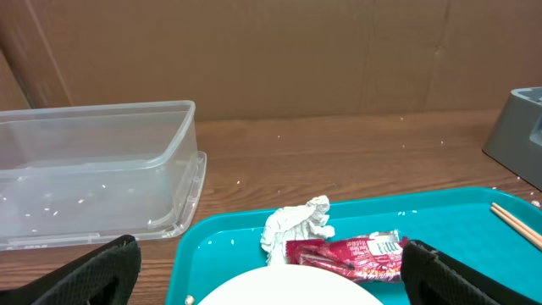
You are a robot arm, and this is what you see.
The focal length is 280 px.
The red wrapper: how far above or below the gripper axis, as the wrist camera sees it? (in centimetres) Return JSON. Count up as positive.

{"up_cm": -14.2}

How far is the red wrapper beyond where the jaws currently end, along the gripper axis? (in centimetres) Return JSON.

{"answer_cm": 12.9}

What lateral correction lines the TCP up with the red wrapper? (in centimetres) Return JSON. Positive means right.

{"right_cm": 9.1}

